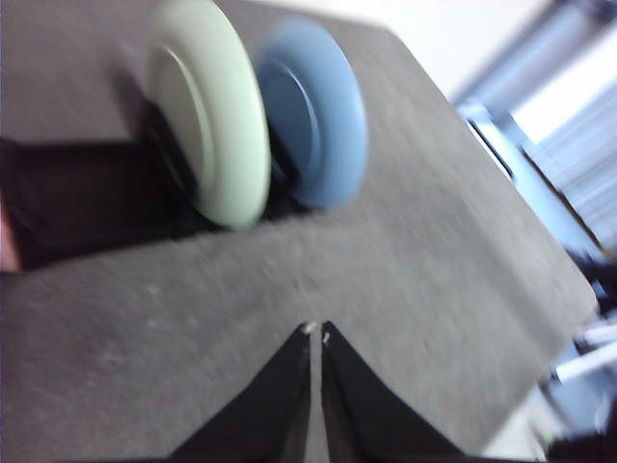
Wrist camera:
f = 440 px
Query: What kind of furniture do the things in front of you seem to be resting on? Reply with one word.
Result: Table
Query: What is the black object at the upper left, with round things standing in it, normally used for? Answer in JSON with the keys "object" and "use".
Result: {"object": "dish rack", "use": "holding plates upright to dry or store them"}
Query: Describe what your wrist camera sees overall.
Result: The view is tilted and looks down at a dark grey surface, with a black rack near the top left holding a pale green plate and a blue plate on edge. Part of something pink shows at the left edge, and dark gripper fingers point up from the bottom. Beyond the edge of the surface, the background at the right is bright and blurry.
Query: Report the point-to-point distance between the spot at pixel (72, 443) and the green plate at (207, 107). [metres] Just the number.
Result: 0.247
